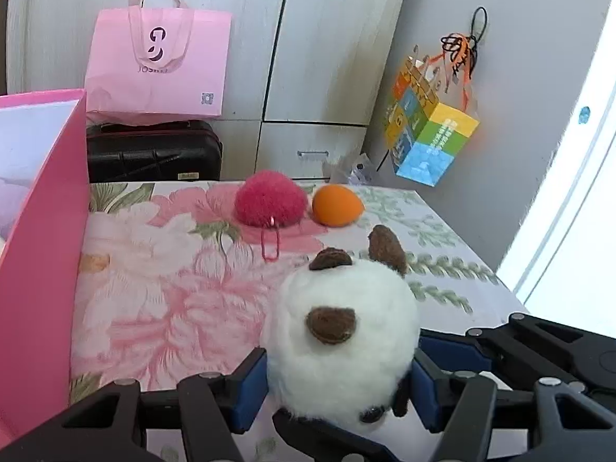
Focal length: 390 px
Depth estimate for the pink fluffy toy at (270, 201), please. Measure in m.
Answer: 0.337 m.
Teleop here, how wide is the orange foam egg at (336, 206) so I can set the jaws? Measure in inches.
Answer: 2.0 in.
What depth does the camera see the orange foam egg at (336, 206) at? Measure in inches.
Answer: 14.3 in.
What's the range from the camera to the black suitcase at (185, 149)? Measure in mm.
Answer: 763 mm.
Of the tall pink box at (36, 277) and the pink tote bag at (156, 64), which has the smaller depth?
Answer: The tall pink box.
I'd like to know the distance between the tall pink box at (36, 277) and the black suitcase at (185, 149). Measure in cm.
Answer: 69.4 cm.
